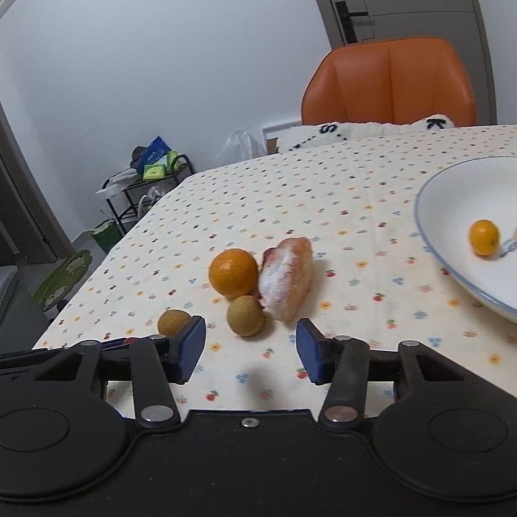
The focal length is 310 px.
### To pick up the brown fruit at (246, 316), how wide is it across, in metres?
About 0.025 m, judging by the image.

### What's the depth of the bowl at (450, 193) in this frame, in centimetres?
The camera is 22.4 cm from the bowl at (450, 193).

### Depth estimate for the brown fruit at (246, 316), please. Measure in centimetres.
The depth is 20.1 cm.

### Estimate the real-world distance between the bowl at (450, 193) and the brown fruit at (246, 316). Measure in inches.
Just about 7.7 in.

